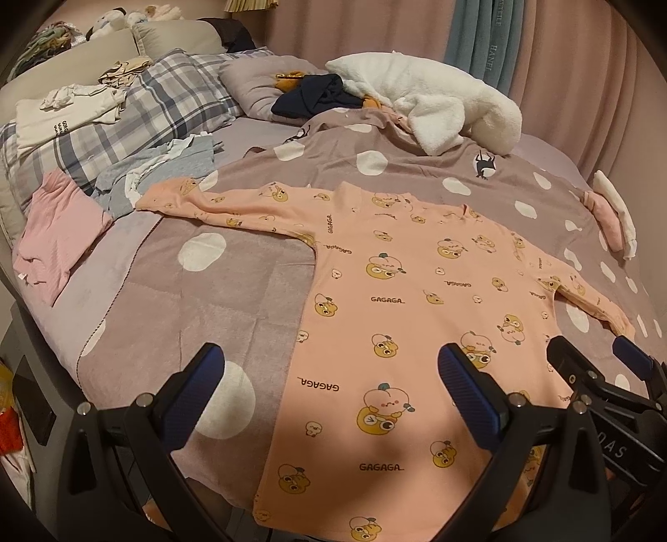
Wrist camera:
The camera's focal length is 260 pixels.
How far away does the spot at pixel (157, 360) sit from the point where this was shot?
0.184 m

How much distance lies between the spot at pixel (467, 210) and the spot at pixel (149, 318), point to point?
0.487 m

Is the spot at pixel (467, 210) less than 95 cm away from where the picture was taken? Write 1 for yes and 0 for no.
1

